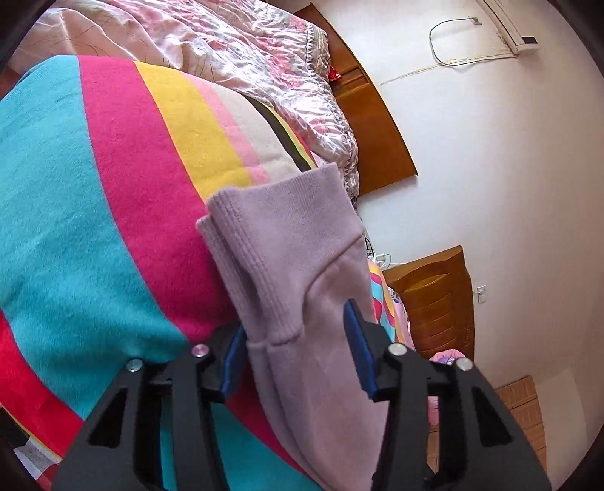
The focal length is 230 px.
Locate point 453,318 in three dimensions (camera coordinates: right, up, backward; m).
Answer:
(1.233, -0.569, -1.528)

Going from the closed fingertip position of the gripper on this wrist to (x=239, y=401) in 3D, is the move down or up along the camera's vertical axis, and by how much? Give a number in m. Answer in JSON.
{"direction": "down", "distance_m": 0.048}

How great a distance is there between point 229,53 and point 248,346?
0.80 metres

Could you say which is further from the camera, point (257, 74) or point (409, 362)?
point (257, 74)

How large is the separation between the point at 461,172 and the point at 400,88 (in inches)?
27.33

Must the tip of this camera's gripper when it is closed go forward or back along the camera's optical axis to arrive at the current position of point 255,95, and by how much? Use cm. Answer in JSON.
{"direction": "forward", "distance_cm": 24.1}

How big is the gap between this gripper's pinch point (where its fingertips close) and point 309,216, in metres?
0.06

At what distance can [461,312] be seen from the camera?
4.956 feet

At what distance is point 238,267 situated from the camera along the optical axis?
9.6 cm

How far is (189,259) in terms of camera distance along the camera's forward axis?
9.5cm

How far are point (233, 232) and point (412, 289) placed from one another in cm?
167.7

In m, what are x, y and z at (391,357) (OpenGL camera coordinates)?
(0.032, -0.039, -0.072)

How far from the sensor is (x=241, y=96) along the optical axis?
0.662 ft

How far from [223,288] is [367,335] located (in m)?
0.07

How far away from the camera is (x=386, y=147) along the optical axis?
4.335 ft

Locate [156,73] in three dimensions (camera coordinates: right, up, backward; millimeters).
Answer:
(-103, 124, -106)

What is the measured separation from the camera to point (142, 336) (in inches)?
2.72

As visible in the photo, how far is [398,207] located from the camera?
1.50 m

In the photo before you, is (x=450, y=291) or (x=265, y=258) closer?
(x=265, y=258)

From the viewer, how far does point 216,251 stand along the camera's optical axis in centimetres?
9.4

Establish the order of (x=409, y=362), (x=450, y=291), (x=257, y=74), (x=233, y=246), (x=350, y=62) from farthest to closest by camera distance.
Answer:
1. (x=450, y=291)
2. (x=350, y=62)
3. (x=257, y=74)
4. (x=233, y=246)
5. (x=409, y=362)

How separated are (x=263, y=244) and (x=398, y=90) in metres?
1.62

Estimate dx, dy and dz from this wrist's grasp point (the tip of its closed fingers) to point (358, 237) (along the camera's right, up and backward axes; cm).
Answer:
(4.7, 4.3, -5.6)

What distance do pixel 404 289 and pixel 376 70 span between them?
5.074 feet

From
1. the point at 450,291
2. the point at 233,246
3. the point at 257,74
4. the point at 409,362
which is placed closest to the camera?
the point at 409,362

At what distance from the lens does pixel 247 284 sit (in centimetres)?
9.6

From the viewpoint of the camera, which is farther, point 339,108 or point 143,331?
point 339,108
